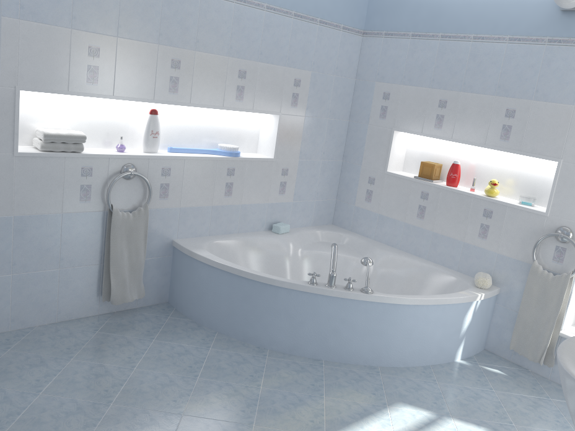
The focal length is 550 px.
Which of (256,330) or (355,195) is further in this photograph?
(355,195)

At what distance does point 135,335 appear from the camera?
10.6ft

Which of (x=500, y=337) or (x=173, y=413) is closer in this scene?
(x=173, y=413)

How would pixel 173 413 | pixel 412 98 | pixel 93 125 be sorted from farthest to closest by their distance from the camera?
pixel 412 98, pixel 93 125, pixel 173 413

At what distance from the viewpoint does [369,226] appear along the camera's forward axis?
4.39m

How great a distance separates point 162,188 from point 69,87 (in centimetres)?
83

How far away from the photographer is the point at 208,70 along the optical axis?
3494 millimetres

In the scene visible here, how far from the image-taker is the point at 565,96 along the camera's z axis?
10.6 ft

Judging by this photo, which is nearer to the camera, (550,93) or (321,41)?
(550,93)

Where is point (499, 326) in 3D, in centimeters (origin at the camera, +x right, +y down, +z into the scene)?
(140, 74, 362)

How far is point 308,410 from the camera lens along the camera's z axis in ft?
8.94

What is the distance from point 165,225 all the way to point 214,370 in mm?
1061

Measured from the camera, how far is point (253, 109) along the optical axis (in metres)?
3.81

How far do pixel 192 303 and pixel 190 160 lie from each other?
0.92 meters

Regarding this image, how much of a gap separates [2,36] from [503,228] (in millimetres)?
3082

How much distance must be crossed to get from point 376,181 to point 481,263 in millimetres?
1056

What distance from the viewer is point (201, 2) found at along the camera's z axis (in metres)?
3.34

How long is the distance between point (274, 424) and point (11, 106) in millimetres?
2040

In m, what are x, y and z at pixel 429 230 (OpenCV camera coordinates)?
(1.03, 0.11, 3.98)

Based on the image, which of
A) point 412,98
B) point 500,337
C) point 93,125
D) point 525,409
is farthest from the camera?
point 412,98

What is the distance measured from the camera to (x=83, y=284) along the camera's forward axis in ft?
10.9

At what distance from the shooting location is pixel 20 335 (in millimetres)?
3066

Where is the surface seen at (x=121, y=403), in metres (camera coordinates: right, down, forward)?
(-0.77, 0.88, 2.58)
